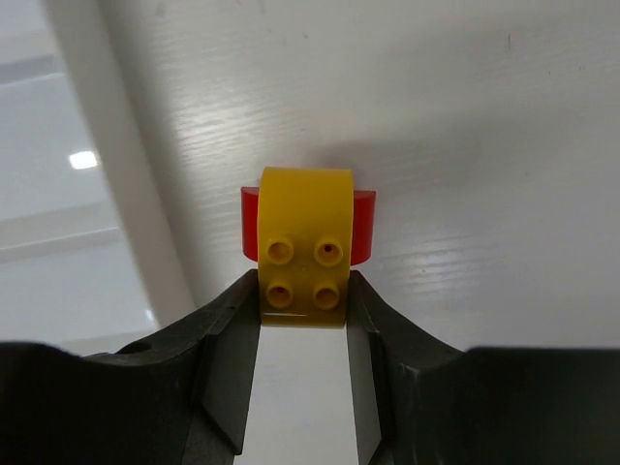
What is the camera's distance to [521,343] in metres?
0.218

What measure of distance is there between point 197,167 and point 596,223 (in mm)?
206

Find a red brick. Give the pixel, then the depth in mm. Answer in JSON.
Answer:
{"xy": [365, 226], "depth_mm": 145}

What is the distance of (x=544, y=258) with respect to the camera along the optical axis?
0.660 feet

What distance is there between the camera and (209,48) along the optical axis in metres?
0.170

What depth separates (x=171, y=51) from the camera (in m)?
0.170

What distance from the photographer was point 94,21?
16.5 cm

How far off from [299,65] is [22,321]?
0.206m

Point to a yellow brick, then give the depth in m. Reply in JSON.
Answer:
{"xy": [305, 243], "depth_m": 0.128}

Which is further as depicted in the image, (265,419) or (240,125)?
(265,419)

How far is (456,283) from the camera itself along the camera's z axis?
20.6 cm

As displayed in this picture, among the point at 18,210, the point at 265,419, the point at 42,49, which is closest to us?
the point at 42,49

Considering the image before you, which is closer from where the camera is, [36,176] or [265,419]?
[36,176]

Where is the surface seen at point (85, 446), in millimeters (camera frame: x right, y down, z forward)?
(-26, 24, 42)

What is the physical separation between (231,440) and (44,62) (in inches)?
7.05

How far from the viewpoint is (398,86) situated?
0.175 meters

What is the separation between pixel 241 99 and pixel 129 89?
52 mm

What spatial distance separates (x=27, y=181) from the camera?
0.186m

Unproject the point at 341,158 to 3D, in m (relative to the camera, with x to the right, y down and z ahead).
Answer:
(0.011, -0.035, 0.185)
